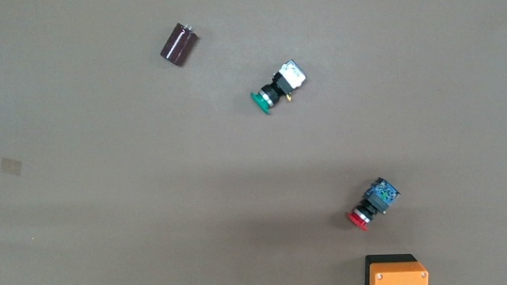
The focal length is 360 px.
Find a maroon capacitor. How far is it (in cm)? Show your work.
Location: (180, 43)
Edges: (170, 60), (189, 27)
Apparent span = sqrt((189 - 170)^2 + (60 - 27)^2) = 38 px
Actual span ≈ 5.3 cm
Distance from the camera = focal length * actual span / apparent span = 360 * 5.3 / 38 = 50.2 cm
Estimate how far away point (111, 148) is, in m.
0.545
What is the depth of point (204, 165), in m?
0.551
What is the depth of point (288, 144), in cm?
54.8
